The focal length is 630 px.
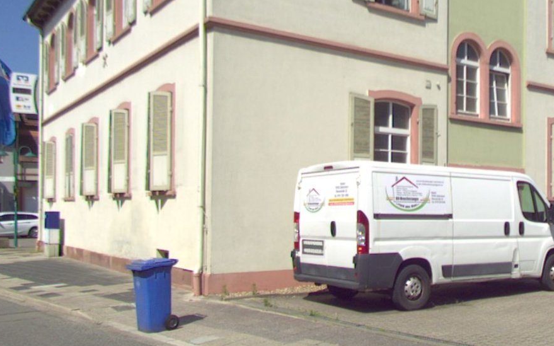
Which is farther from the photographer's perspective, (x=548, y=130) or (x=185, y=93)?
(x=548, y=130)

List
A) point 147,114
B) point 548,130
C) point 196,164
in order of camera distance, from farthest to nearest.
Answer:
point 548,130 → point 147,114 → point 196,164

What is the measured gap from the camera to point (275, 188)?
11.4m

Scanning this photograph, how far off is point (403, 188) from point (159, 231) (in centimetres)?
569

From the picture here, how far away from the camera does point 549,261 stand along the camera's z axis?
1063 cm

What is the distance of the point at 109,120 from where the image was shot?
50.8ft

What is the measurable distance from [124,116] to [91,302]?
5.27m

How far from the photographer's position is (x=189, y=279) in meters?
11.4

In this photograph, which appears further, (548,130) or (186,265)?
(548,130)

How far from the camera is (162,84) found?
1297 centimetres

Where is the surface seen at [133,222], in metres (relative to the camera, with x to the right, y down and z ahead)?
(-3.08, 1.07, 14.51)

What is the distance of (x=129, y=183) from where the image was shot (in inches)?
586

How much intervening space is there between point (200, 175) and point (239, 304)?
88.8 inches

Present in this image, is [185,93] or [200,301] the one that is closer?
[200,301]

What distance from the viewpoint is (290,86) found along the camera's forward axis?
11.6 metres

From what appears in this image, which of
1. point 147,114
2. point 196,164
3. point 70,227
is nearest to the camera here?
point 196,164

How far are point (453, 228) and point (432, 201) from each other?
60 cm

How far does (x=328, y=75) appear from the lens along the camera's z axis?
12.1 m

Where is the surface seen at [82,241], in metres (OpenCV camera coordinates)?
(-5.30, 1.88, 18.64)

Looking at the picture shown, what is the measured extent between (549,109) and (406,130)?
468cm

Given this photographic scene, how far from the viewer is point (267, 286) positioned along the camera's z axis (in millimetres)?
11222

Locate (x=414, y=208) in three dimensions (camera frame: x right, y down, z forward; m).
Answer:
(2.04, 0.51, 9.14)

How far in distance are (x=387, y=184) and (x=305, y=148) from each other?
2978 mm
